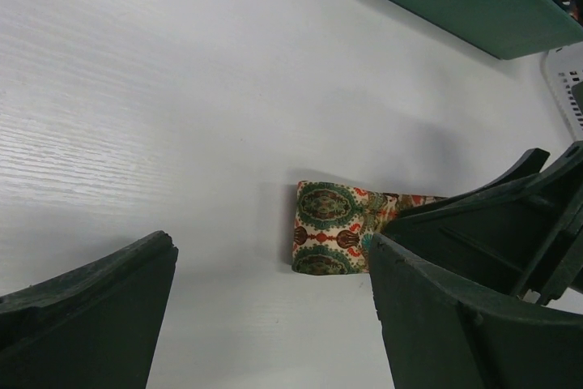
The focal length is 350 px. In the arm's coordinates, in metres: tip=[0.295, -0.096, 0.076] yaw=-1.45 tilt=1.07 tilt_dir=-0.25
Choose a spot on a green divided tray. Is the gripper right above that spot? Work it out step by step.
Green divided tray: at (515, 28)
Going straight down, the gripper lands at: (211, 233)
Offset right in the picture ~ 0.278 m
Offset up in the picture ~ 0.188 m
Picture right, in the arm's axes = (cos(yaw), sin(yaw)) = (cos(-1.45), sin(-1.45)) = (0.121, -0.993)
Picture up, in the arm's axes = (-sin(yaw), cos(yaw)) = (0.993, 0.121)
Move = offset right * picture right + offset up * picture up = 0.278 * (0.121, -0.993) + 0.188 * (0.993, 0.121) = (0.220, -0.253) m
New position = tip + move = (0.295, -0.096) + (0.220, -0.253) = (0.515, -0.349) m
Length of the move = sqrt(0.220**2 + (-0.253)**2) = 0.335 m
Lined up (within 0.02 m)? 0.335 >= 0.02, so no
